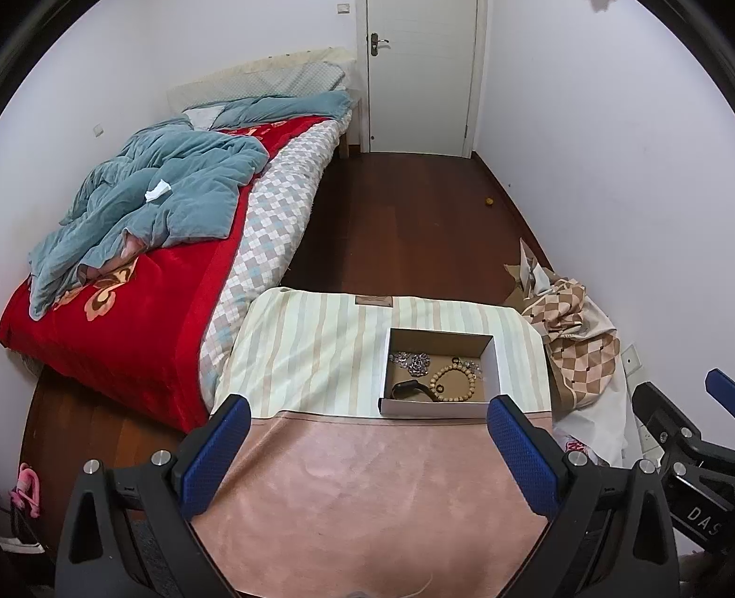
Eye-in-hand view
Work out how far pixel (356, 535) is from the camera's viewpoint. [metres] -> The photo places pixel (356, 535) at a depth of 0.303 metres.
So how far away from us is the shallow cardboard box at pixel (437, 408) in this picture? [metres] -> The camera sees the shallow cardboard box at pixel (437, 408) at a depth of 0.381 metres.
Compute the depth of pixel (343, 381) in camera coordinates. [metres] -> The z-distance from the camera to pixel (343, 381) is 0.460 metres.
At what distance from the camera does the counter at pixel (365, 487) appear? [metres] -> The counter at pixel (365, 487) appears at a camera distance of 0.352 metres.
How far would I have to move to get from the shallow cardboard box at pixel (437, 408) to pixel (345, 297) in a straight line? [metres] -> The segment joining the shallow cardboard box at pixel (437, 408) and pixel (345, 297) has a length of 0.294 metres.
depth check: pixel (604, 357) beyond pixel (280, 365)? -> Yep.
